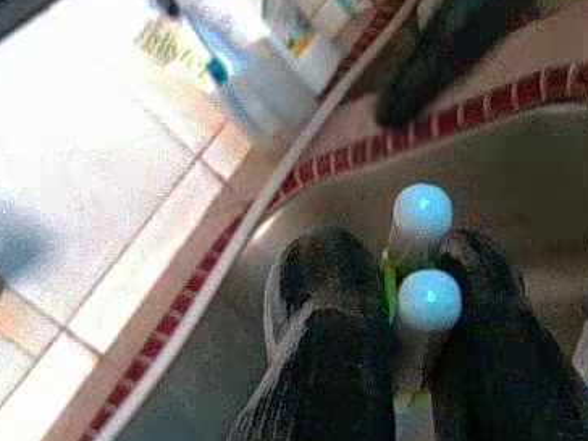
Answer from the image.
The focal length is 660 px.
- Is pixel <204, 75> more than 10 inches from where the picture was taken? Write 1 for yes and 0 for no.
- 1
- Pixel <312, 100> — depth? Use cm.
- 56 centimeters
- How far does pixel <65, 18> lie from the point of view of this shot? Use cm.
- 55 centimeters
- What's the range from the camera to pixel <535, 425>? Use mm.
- 60 millimeters
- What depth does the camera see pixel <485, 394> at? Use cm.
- 6 centimeters
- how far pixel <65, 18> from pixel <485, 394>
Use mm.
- 556 millimeters
